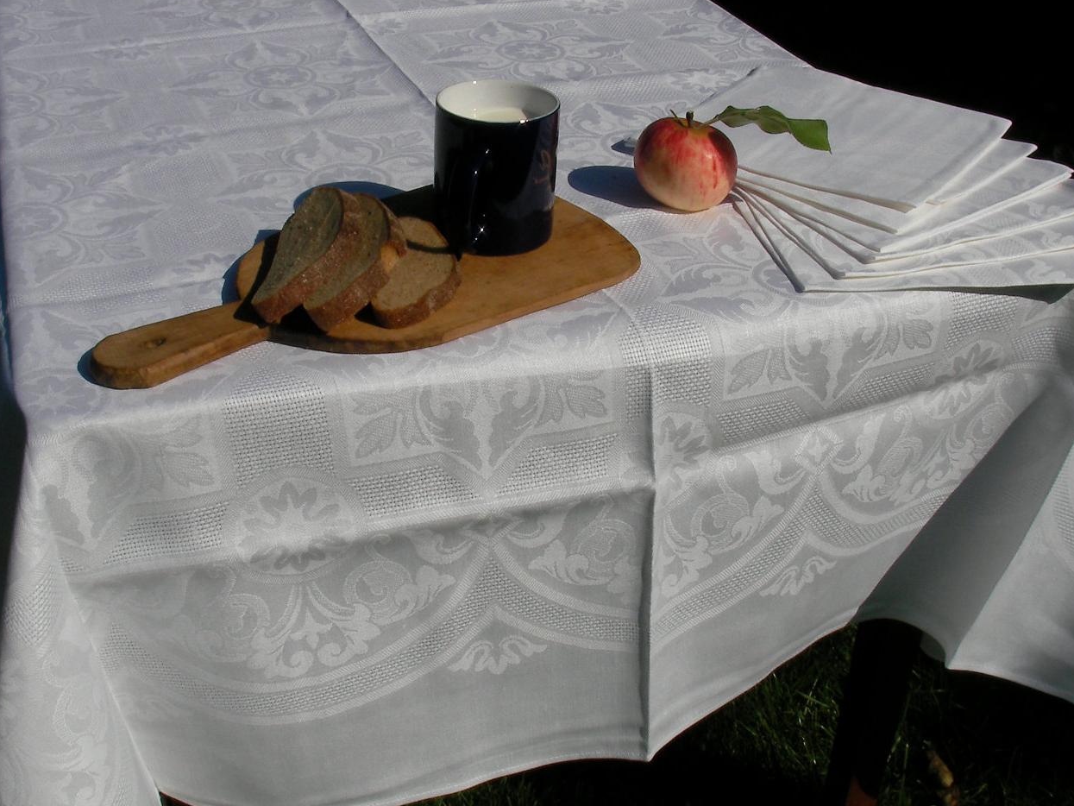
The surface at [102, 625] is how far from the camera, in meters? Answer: 1.028
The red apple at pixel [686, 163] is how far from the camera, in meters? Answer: 1.165
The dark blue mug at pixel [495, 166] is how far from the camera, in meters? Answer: 1.091
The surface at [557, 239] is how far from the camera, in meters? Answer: 1.142
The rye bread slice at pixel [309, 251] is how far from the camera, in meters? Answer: 1.051
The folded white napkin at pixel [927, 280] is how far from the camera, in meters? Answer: 1.106
